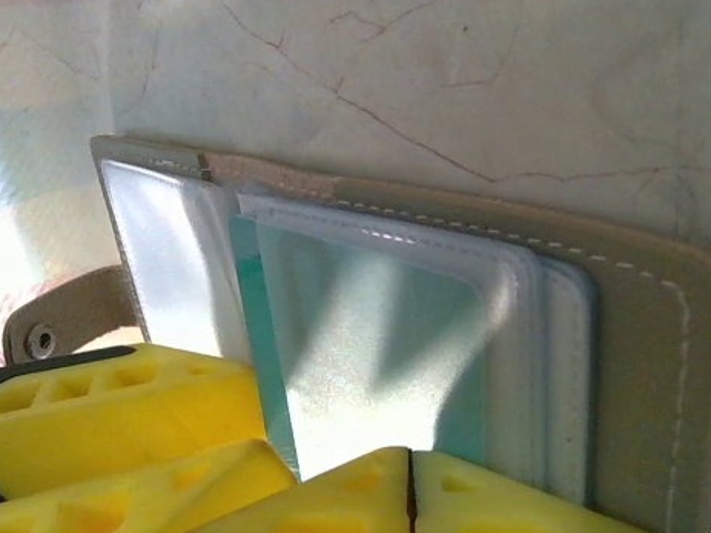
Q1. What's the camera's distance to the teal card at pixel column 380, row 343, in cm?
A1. It's 9.1 cm away.

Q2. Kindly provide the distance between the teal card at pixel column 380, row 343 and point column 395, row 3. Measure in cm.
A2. It's about 4.8 cm.

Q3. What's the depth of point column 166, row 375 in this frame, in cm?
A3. I'd say 13.3 cm.

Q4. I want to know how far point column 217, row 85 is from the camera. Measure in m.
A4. It's roughly 0.117 m from the lens.

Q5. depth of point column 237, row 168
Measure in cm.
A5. That's 12.1 cm.

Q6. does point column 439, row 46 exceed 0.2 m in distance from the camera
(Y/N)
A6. N.

